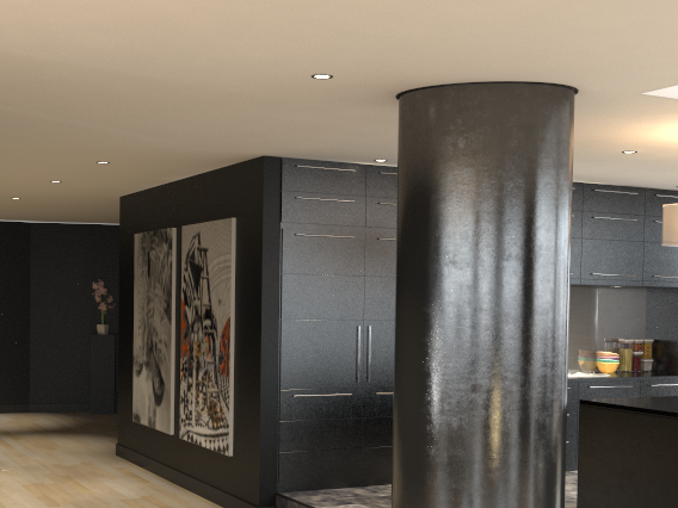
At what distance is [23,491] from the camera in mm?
8808

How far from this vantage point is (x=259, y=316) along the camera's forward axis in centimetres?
780

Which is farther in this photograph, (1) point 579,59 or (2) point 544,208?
(2) point 544,208

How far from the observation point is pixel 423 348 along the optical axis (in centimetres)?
525

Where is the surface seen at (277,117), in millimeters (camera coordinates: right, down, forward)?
(-360, -793, 6236)

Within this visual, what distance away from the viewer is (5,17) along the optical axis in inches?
162

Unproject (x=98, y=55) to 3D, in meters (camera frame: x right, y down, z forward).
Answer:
(-1.06, -0.87, 4.73)

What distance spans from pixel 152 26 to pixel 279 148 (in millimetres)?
3275

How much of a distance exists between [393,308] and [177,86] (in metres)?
3.40

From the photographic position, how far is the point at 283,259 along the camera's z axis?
7.85 metres

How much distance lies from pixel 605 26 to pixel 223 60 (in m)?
1.67

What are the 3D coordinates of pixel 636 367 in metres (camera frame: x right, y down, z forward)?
(2.88, 1.11, 10.18)

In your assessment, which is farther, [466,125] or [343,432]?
[343,432]

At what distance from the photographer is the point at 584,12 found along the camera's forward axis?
395 centimetres

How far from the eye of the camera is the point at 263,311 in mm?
7780

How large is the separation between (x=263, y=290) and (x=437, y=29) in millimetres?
3874

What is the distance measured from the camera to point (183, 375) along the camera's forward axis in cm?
915

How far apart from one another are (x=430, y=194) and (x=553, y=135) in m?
0.66

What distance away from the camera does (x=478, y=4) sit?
3.86 m

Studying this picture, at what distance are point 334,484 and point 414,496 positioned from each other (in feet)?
9.36

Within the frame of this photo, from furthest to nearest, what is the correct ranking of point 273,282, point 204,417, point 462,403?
point 204,417 → point 273,282 → point 462,403

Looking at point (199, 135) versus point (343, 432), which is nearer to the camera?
point (199, 135)

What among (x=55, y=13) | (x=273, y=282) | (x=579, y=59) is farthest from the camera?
(x=273, y=282)
